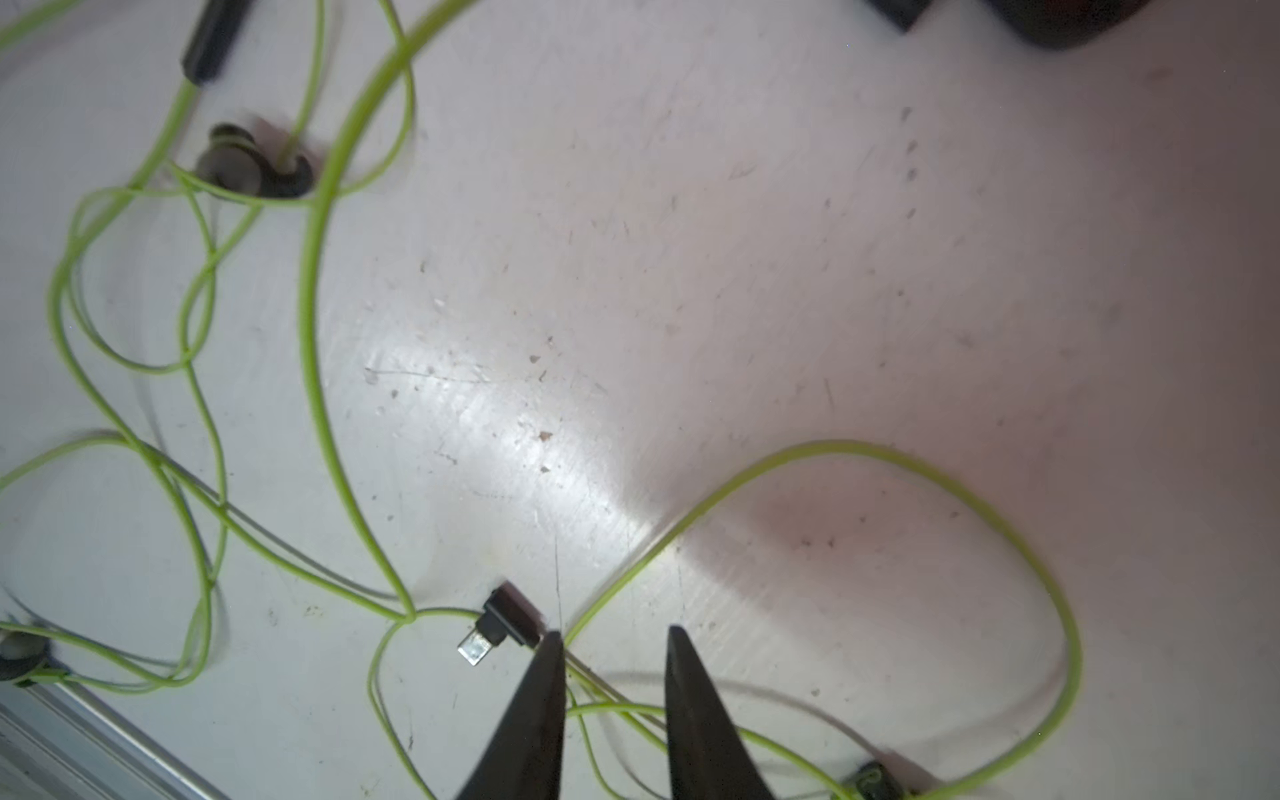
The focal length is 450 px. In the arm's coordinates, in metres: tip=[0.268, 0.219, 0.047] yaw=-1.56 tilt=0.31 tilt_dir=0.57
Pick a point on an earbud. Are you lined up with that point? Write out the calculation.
Earbud: at (233, 165)
Going straight down, the gripper lands at: (641, 559)
Offset right in the image ≈ -0.103 m
Offset up in the image ≈ 0.099 m
Image right, in the arm's axes = (cos(yaw), sin(yaw)) = (cos(-1.56), sin(-1.56)) = (0.011, -1.000)
Image up, in the arm's axes = (-sin(yaw), cos(yaw)) = (1.000, 0.011)
Move = offset right × image right + offset up × image up = -0.103 × (0.011, -1.000) + 0.099 × (1.000, 0.011) = (0.098, 0.104) m
Target = tip + move = (0.268, 0.219) + (0.098, 0.104) = (0.366, 0.323) m
Distance to move = √(0.098² + 0.104²) = 0.143 m
Lined up (within 0.02 m)? 0.143 ≥ 0.02, so no
